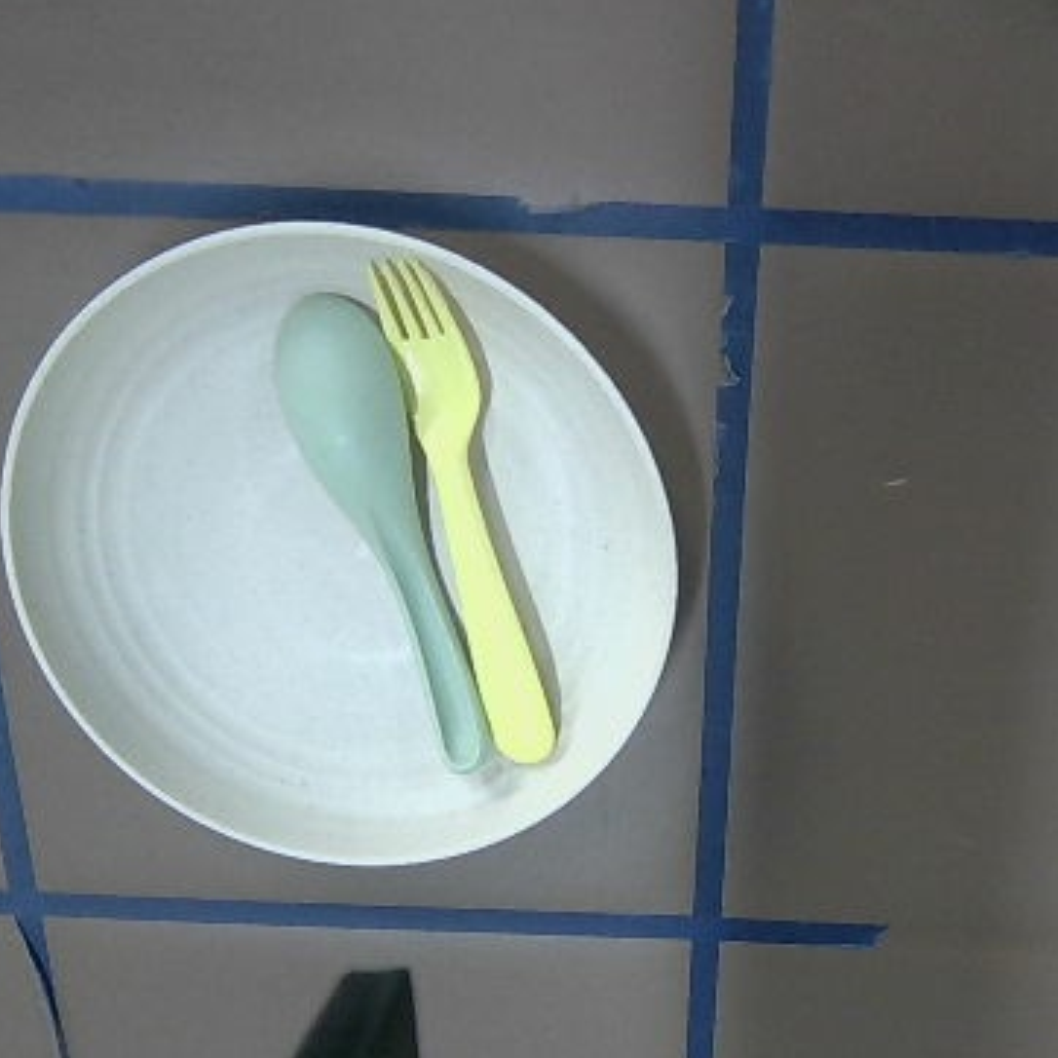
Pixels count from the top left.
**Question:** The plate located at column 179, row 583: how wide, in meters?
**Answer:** 0.198m

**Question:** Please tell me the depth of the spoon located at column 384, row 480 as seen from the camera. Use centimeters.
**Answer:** 40.1cm

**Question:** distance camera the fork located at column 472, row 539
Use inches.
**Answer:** 16.3in

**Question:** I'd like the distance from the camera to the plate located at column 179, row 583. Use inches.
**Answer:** 16.9in

